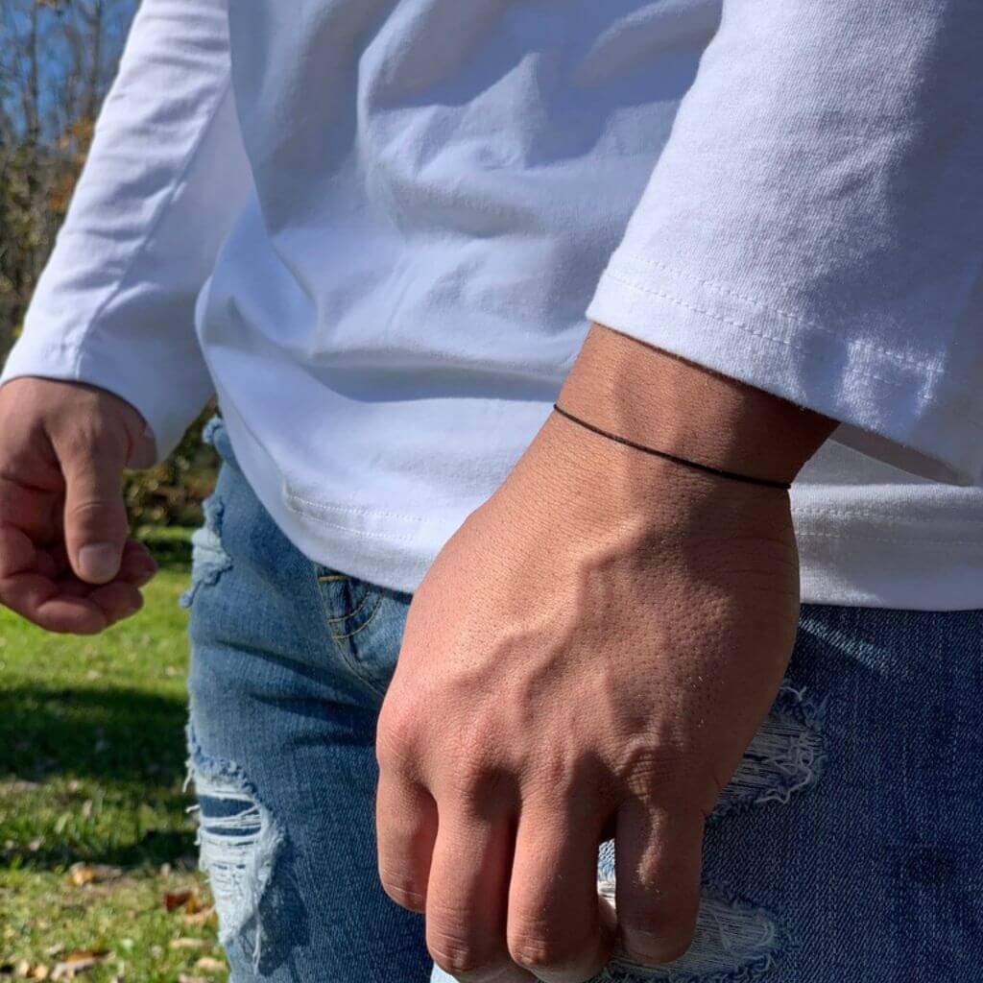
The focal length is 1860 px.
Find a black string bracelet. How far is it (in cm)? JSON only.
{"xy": [671, 456], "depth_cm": 44.9}
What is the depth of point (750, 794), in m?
0.485
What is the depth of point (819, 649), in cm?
49.4
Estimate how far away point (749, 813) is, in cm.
48.7
